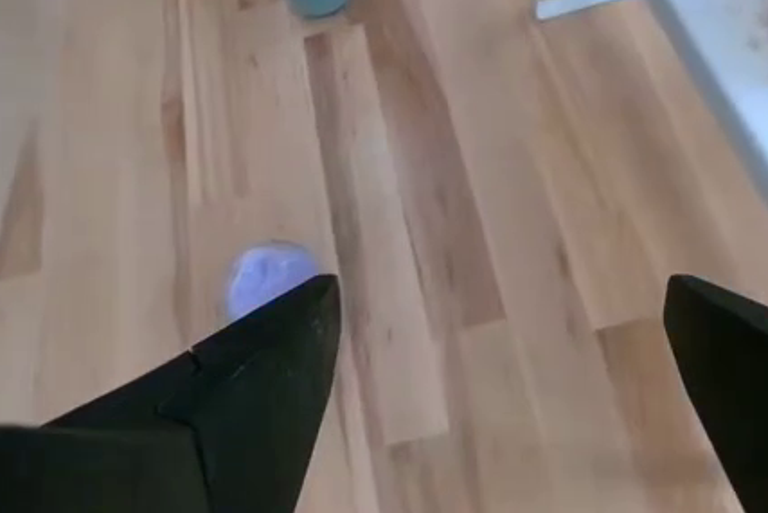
distance, fingertips to the white stand at (553, 6): 34.9 cm
